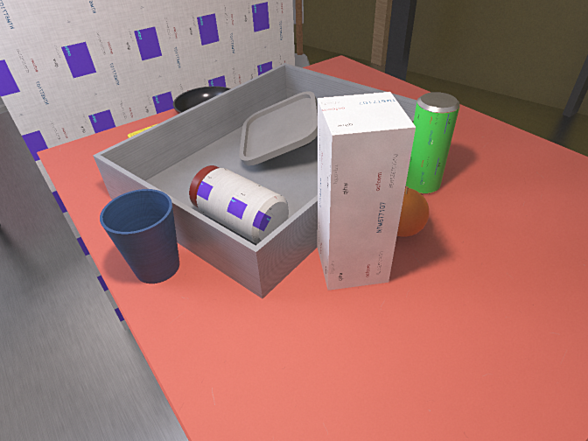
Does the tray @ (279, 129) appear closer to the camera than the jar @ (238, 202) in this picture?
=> No
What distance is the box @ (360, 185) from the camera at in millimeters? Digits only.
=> 377
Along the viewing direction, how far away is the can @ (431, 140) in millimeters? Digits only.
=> 533
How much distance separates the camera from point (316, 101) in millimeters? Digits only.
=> 657
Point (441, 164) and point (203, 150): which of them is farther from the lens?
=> point (203, 150)
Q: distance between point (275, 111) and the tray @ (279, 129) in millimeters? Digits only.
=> 63
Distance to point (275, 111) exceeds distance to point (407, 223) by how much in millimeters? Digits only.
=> 208
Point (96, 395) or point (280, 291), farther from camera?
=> point (96, 395)
